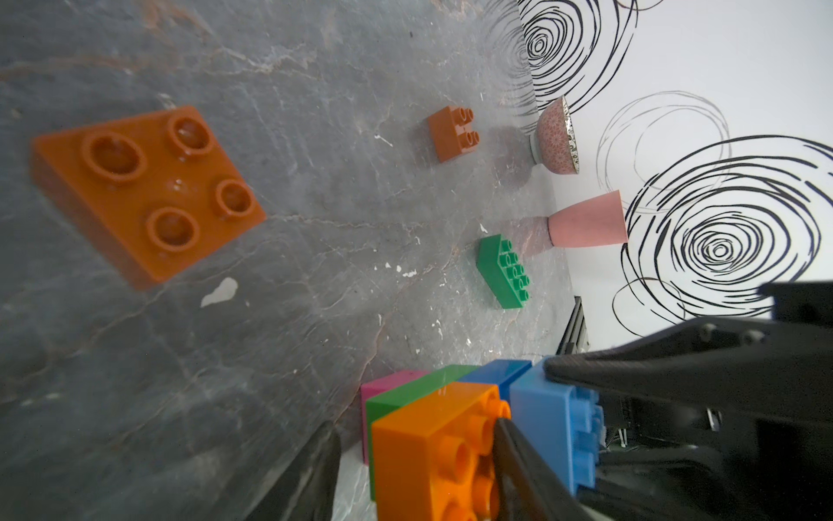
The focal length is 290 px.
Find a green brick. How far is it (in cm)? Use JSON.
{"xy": [504, 274], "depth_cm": 24.4}
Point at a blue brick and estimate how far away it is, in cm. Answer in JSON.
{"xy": [556, 413], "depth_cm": 9.6}
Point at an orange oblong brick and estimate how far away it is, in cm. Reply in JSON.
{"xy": [143, 179], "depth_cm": 6.5}
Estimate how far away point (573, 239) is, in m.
0.48
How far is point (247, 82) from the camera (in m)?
0.11
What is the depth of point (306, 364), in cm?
11.0
